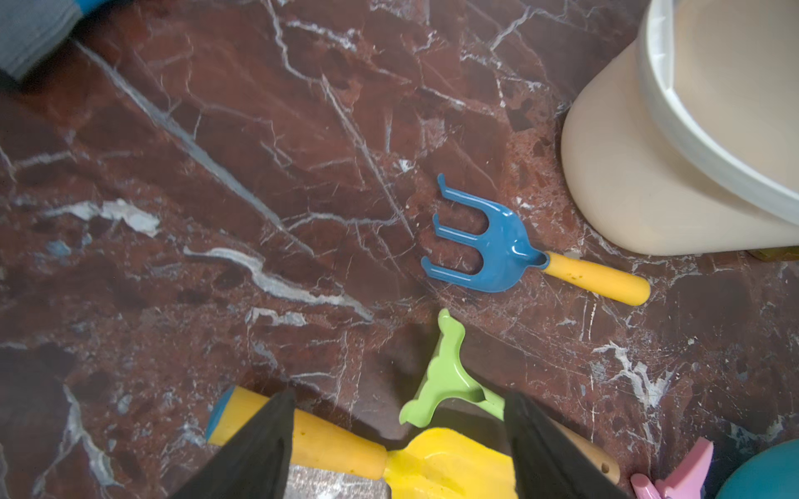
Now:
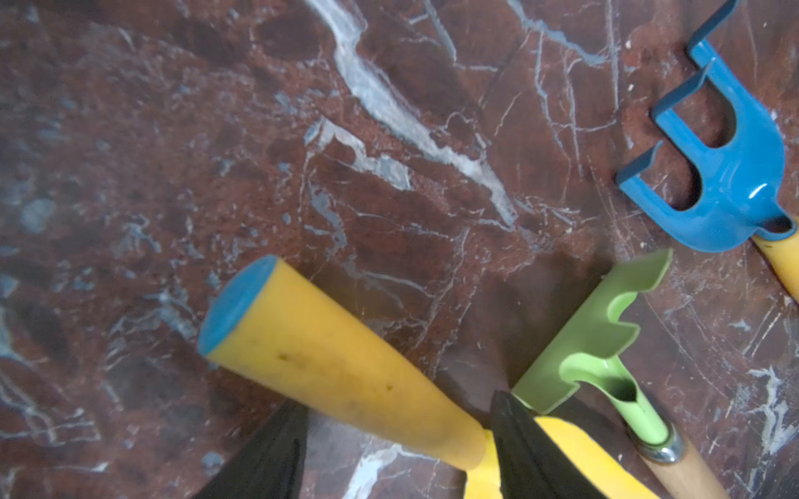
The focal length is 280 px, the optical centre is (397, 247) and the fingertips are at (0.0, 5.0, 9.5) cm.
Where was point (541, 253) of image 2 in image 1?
[396, 328]
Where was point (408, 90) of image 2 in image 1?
[292, 277]
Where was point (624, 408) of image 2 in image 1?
[483, 406]
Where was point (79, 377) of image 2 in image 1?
[147, 486]
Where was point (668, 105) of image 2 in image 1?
[439, 225]
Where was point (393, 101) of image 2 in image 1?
[286, 285]
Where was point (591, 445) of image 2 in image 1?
[458, 437]
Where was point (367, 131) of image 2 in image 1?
[276, 304]
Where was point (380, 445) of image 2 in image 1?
[328, 482]
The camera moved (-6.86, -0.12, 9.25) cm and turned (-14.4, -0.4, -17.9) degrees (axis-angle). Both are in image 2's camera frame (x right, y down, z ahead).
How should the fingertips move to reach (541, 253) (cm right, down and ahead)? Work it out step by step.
Same point in image 1: (396, 328)
Lens distortion: small
With the camera's turn undone = (396, 328) rotated by (14.4, 0.4, 17.9) degrees = (385, 253)
Shift in x = 385 − 541 = -156 px
Pixels from centre = 385 − 397 = -12 px
Depth = (focal length × move right − pixels from centre × move ahead) / shift = (280 × (-6.86) − (-12) × 9.25) / (-156) = (-1920.8 − (-111)) / (-156) = -1809.8 / (-156) = 11.6 cm
Right of the camera = (x − centre x) × depth / focal length = (541 − 397) × 11.6 / 280 = 6.0 cm
Down from the camera = (y − centre y) × depth / focal length = (253 − 247) × 11.6 / 280 = 0.2 cm
Offset = (right, down, depth) − fingertips = (6.0, 0.2, 11.6) − (0.0, 5.0, 9.5) = (6.0, -4.8, 2.1) cm
Would closing now pinch that exact spot? no
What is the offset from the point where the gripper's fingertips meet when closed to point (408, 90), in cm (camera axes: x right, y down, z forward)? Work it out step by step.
Same point in image 1: (292, 277)
Lens distortion: small
With the camera's turn undone = (292, 277) rotated by (14.4, 0.4, 17.9) degrees = (299, 173)
Shift in x = 299 − 408 = -109 px
Pixels from centre = 299 − 397 = -98 px
Depth = (focal length × move right − pixels from centre × move ahead) / shift = (280 × (-6.86) − (-98) × 9.25) / (-109) = (-1920.8 − (-906.5)) / (-109) = -1014.3 / (-109) = 9.3 cm
Right of the camera ≈ 0.3 cm
Down from the camera ≈ -4.9 cm
Offset = (right, down, depth) − fingertips = (0.3, -4.9, 9.3) − (0.0, 5.0, 9.5) = (0.3, -9.9, -0.2) cm
Would closing now pinch that exact spot? no
